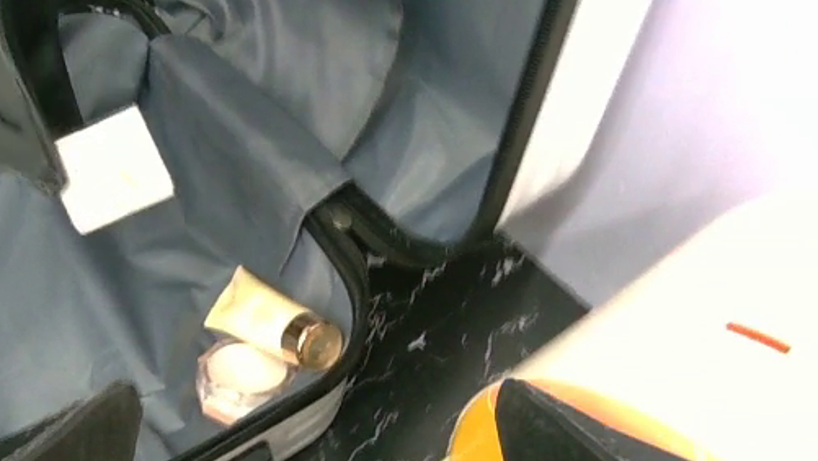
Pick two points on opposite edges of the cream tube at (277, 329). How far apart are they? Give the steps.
Actual size ≈ 3.5 cm
Edge pixels: (264, 350), (294, 303)
Apparent size = √((294 − 264)² + (350 − 303)²) = 56 px
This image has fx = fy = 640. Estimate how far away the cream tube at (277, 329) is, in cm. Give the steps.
Depth = focal length × actual size ÷ apparent size = 640 × 3.5 ÷ 56 = 40.0 cm
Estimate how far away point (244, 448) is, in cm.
35.6
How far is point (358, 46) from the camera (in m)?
0.439
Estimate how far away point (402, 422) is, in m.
0.461
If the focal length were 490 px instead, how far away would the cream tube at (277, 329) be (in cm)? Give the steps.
Depth = focal length × actual size ÷ apparent size = 490 × 3.5 ÷ 56 = 30.6 cm
